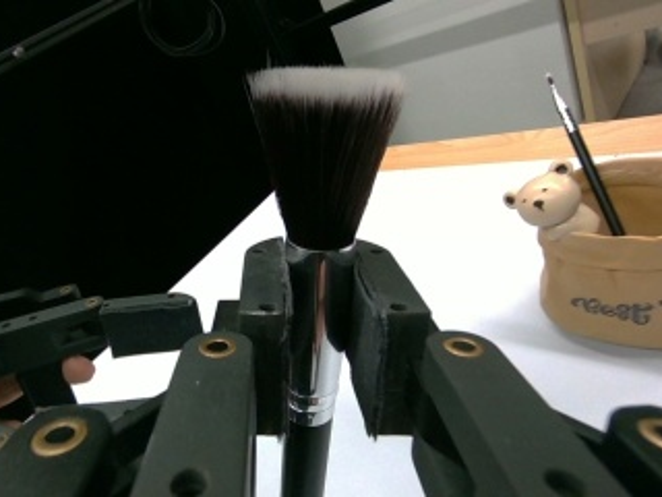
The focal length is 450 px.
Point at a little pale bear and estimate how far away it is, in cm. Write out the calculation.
Location: (547, 201)
Edge pixels: (535, 179), (568, 231)
Size in pixels = sqrt((568 - 535)^2 + (231 - 179)^2) = 62 px
Physical size: about 2.9 cm
Distance = focal length * physical size / size in pixels = 450 * 2.9 / 62 = 21.0 cm
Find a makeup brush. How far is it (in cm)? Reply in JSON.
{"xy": [323, 108], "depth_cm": 7.0}
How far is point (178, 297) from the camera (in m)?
0.180
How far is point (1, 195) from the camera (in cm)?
103.9
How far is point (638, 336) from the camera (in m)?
0.221
